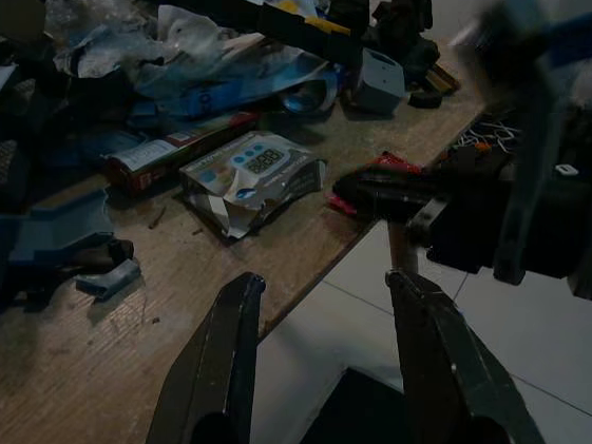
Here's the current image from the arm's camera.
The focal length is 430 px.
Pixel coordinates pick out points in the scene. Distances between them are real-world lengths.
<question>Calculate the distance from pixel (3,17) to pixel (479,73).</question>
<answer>about 30.8 centimetres</answer>
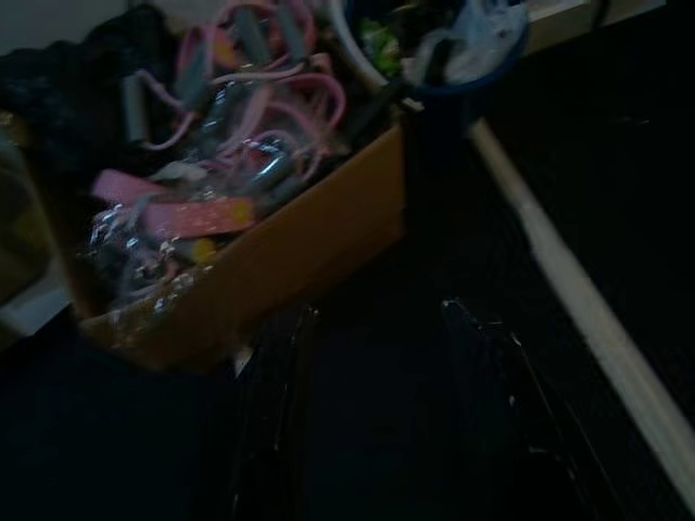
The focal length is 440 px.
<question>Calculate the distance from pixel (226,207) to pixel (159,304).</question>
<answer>about 15.6 centimetres</answer>
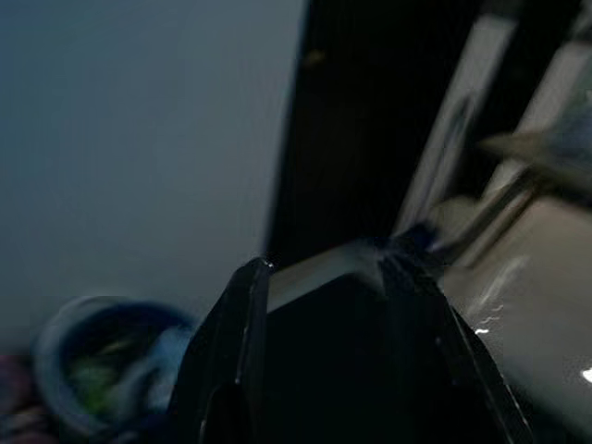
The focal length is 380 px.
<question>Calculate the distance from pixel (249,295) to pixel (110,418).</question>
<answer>about 80.9 centimetres</answer>
